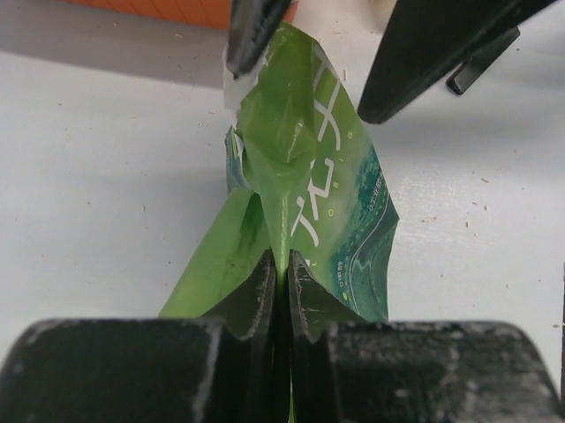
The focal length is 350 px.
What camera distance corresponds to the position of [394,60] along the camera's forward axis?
0.420 feet

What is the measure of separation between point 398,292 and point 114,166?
31.4 cm

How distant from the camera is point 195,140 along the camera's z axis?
1.181 ft

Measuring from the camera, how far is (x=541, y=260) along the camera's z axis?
33.6cm

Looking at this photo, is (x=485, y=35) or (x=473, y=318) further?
(x=473, y=318)

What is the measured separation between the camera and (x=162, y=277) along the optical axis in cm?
33.7

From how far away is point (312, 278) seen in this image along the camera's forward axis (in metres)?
0.12

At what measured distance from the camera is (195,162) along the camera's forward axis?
1.169 ft

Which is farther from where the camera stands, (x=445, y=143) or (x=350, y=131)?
(x=445, y=143)

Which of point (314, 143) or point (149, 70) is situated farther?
point (149, 70)

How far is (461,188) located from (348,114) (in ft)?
0.71

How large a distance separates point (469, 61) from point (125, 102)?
0.37 meters

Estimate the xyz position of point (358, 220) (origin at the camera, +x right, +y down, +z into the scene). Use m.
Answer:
(0.047, 0.004, 0.219)

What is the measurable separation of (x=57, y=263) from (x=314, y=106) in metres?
0.31

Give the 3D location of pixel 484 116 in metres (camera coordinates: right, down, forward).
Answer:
(0.209, -0.103, 0.360)

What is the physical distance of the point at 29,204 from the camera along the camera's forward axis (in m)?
0.35

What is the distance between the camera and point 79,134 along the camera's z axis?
361mm

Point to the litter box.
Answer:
(169, 8)
